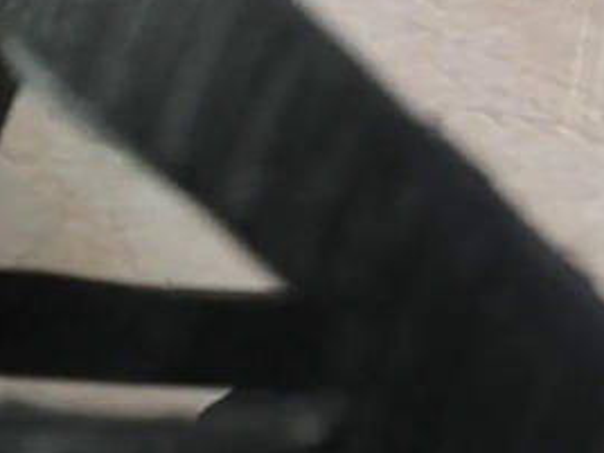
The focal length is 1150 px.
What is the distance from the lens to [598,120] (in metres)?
0.57

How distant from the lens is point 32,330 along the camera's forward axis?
0.12 metres

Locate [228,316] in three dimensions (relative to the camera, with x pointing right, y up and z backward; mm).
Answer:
(-7, -9, -115)

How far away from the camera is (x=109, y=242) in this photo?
476mm

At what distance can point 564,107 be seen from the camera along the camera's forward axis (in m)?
0.58

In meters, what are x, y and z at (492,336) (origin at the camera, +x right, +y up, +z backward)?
(0.009, -0.005, -0.055)

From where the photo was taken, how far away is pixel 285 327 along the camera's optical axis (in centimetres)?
11.5

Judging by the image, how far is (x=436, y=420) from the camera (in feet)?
0.18

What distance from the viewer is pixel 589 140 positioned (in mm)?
553

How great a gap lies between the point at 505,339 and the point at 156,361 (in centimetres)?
6.6

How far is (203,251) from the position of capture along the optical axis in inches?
18.58

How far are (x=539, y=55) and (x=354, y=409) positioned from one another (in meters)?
0.60

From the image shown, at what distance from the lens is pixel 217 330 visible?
0.12 metres

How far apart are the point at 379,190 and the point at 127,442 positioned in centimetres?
1.7

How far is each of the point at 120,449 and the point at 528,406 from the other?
20mm

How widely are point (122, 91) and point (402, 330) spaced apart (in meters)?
0.02

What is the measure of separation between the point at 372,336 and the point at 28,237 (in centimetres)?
43.9

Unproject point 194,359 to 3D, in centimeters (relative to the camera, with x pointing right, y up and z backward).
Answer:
(-1.1, -1.3, -11.5)
